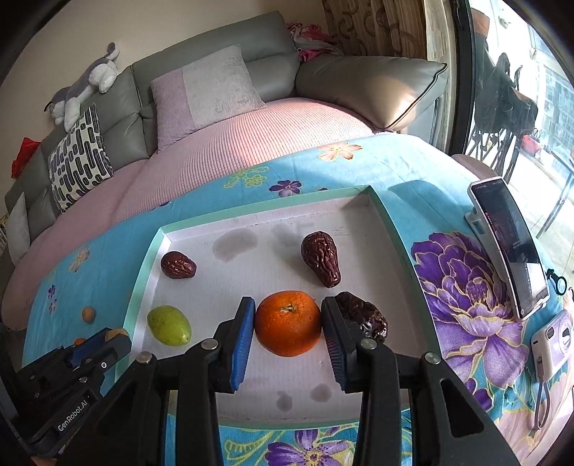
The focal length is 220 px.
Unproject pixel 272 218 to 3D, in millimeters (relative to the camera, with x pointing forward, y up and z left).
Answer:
(275, 36, 17)

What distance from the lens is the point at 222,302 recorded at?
0.712 ft

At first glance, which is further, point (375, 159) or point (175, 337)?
point (375, 159)

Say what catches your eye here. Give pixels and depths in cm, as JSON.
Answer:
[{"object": "orange", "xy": [288, 323], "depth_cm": 10.4}, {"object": "date", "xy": [364, 314], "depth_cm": 14.9}]

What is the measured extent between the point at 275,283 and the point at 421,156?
33.6 centimetres

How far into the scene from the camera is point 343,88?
1.674 feet

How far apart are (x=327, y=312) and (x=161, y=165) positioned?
62.5 cm

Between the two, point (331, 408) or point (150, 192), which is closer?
point (331, 408)

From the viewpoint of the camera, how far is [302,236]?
253 millimetres

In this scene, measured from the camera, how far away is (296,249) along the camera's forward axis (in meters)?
0.243

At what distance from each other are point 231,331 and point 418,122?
0.620m

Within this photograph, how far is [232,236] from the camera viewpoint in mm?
276

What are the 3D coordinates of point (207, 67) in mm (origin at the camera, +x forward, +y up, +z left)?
(576, 663, 291)

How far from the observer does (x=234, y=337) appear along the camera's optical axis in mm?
82

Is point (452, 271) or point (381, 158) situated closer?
point (452, 271)

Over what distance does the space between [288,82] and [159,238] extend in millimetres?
855

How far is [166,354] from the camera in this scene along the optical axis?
0.187m

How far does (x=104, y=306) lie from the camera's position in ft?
0.813
